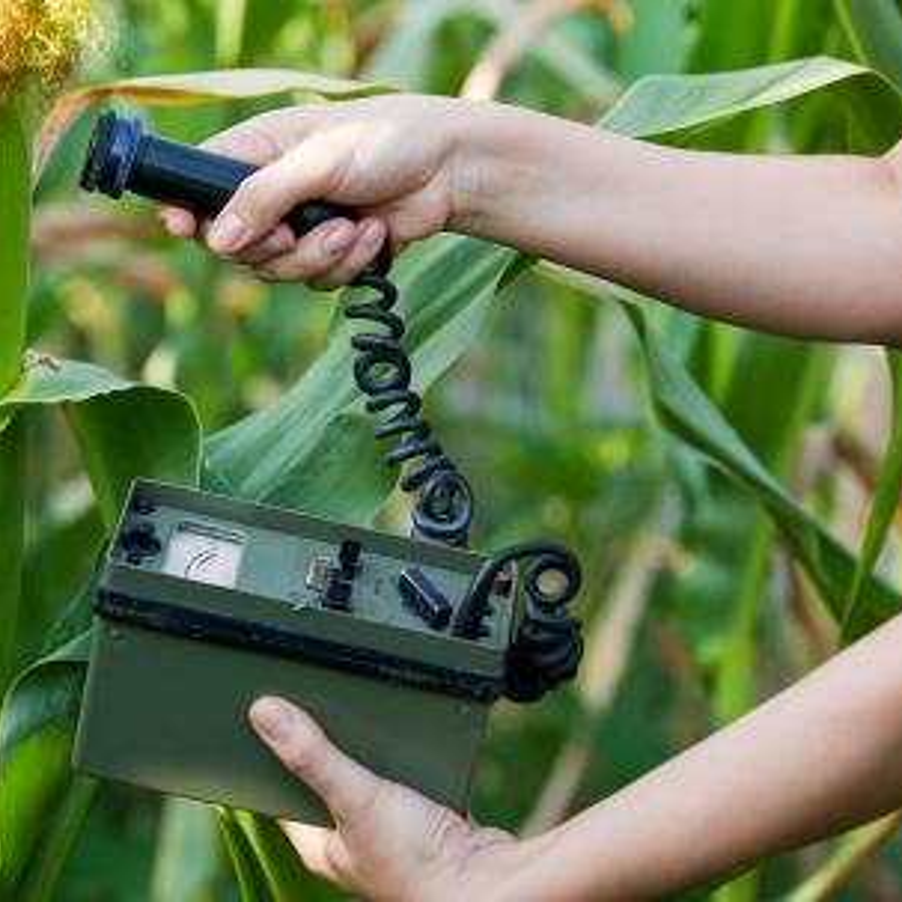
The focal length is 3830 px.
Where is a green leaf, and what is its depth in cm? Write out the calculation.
Position in the image: (462, 287)
Endpoints: (230, 489), (837, 61)
Size in pixels = sqrt((837 - 230)^2 + (489 - 61)^2) = 743 px
True size ≈ 33.5 cm
Depth = focal length * true size / size in pixels = 3830 * 33.5 / 743 = 172.7 cm
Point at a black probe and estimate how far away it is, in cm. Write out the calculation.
Position in the image: (385, 391)
Endpoints: (117, 117), (576, 671)
Size in pixels = sqrt((576 - 117)^2 + (671 - 117)^2) = 719 px
True size ≈ 28.6 cm
Depth = focal length * true size / size in pixels = 3830 * 28.6 / 719 = 152.3 cm
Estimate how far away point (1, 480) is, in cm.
160.8
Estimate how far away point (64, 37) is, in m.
1.534
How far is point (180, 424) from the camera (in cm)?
160.5
